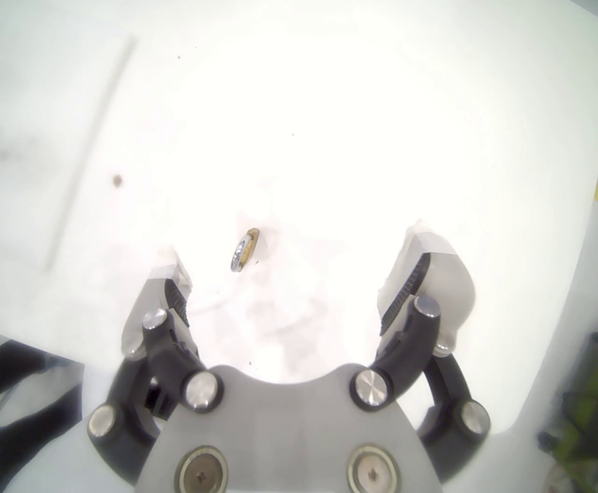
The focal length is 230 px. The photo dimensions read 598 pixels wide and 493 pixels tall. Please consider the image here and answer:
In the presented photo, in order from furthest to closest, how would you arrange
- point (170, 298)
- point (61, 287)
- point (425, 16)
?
point (61, 287), point (425, 16), point (170, 298)

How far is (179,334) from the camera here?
0.082 meters

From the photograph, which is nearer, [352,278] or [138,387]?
[138,387]

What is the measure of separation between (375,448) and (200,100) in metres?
0.302

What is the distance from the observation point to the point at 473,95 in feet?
0.784

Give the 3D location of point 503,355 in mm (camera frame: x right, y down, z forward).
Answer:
(271, 152, 273)

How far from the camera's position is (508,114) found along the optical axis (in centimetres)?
24.1

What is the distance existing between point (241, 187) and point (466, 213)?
26.0 centimetres

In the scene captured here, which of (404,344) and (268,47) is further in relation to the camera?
(268,47)

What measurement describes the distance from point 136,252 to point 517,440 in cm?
60.2

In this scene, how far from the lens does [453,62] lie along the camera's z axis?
0.235 metres

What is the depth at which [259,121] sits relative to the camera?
0.797 ft

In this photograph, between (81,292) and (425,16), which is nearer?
(425,16)

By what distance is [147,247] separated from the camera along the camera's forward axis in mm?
258

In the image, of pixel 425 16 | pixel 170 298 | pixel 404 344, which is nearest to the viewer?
pixel 404 344

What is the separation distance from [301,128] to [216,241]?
0.519 ft

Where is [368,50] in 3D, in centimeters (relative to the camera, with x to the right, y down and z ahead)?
(7.9, -20.4, 23.4)

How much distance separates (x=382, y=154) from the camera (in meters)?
0.247

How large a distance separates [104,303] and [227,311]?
0.152 m

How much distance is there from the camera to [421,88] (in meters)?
0.239

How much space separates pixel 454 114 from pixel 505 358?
31.4 cm

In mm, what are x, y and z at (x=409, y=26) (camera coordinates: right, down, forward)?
(126, -234, 230)

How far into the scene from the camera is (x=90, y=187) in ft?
0.815
